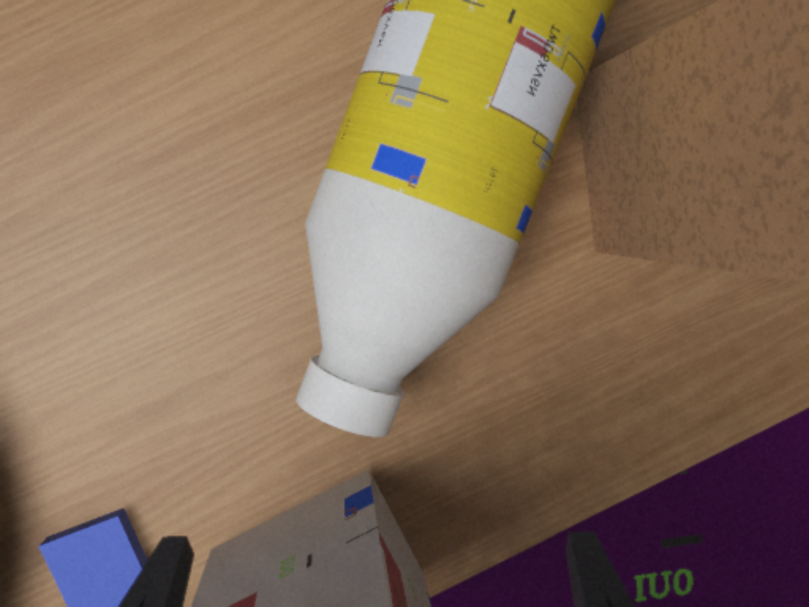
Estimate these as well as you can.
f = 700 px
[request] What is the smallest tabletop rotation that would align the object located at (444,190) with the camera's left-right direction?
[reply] 69°
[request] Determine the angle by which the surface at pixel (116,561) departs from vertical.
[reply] 90°
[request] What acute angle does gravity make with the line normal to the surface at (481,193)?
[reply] 19°
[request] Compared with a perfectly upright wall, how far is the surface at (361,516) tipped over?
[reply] 0°
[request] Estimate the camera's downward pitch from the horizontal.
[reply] 80°
